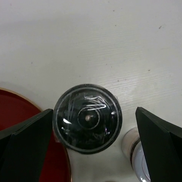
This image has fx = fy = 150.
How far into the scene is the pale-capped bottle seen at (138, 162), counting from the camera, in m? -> 0.158 m
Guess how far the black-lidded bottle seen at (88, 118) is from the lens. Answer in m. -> 0.131 m
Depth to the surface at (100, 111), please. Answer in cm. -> 13.2 cm
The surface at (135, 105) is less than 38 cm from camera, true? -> yep
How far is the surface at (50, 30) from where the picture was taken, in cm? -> 29.2 cm
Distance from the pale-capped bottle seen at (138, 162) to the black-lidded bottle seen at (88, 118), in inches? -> 3.2 in
